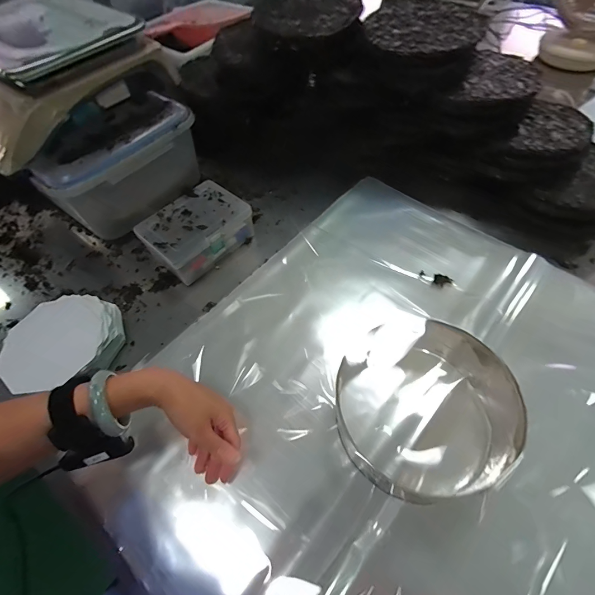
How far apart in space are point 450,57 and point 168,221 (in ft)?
1.802

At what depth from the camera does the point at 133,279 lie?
0.600m

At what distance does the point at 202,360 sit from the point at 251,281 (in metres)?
0.169

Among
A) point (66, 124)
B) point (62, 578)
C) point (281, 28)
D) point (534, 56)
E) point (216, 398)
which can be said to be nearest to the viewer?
point (216, 398)

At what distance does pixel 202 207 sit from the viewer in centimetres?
59.2

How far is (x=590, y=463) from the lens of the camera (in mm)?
458

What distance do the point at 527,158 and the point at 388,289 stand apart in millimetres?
332

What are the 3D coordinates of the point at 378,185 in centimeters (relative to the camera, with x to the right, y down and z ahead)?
(17.4, -24.2, 69.8)

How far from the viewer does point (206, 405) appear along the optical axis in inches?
14.91

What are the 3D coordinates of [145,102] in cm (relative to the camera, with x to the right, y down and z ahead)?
(-29.6, -38.0, 63.0)

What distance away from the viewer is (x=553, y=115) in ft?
1.990

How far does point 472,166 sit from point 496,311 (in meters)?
0.313

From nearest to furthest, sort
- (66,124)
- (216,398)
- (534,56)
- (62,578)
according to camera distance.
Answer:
1. (216,398)
2. (62,578)
3. (66,124)
4. (534,56)

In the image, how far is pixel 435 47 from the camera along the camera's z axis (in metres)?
0.523

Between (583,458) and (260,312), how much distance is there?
52.2cm

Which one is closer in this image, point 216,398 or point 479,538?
point 216,398

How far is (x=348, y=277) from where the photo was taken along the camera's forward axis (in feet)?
1.860

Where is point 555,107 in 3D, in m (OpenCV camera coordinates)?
(0.489, -0.362, 0.614)

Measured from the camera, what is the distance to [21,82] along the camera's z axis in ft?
1.559

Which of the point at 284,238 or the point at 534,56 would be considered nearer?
the point at 284,238

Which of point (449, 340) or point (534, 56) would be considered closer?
point (449, 340)

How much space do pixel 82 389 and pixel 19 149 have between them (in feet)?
1.350

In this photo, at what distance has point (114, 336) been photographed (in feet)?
1.654
